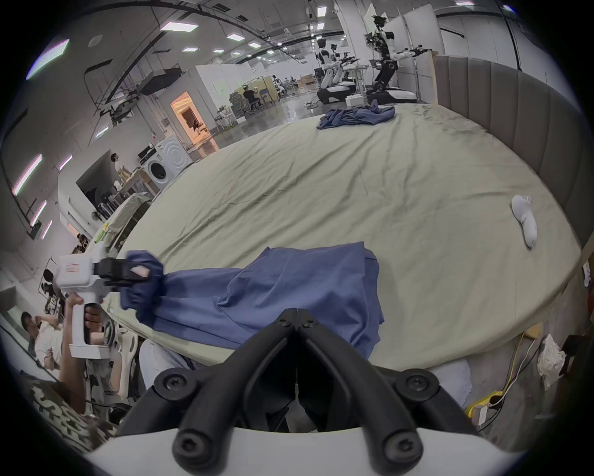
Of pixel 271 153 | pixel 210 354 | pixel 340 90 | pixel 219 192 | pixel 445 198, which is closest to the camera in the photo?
pixel 210 354

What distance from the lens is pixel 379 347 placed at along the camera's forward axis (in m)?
0.17

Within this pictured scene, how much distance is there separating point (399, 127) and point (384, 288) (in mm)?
625

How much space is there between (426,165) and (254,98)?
23.269ft

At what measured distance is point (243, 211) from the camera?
41.9 cm

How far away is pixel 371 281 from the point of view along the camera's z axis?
0.589 ft

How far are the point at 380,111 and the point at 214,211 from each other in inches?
30.97

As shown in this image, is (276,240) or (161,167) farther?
(161,167)

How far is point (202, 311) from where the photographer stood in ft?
0.78

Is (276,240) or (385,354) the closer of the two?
(385,354)

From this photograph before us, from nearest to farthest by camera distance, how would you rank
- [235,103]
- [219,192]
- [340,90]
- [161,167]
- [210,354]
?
[210,354]
[219,192]
[161,167]
[340,90]
[235,103]

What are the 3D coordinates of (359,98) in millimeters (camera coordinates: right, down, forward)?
(1147, -2553, 2416)

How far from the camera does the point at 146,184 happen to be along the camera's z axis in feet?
8.35

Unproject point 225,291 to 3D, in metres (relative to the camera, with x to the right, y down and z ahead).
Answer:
(-0.108, 0.081, 0.247)

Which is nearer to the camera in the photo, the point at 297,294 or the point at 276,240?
the point at 297,294

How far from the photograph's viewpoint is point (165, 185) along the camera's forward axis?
8.010ft

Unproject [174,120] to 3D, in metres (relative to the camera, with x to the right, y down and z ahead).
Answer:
(-4.893, -4.690, 4.841)

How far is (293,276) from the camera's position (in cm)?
21.5

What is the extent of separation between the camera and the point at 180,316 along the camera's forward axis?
9.67 inches

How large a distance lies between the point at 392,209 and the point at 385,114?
0.58 m

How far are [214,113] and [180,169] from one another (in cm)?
456.5

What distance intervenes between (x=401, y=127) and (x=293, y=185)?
19.15 inches

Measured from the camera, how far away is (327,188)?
377 mm
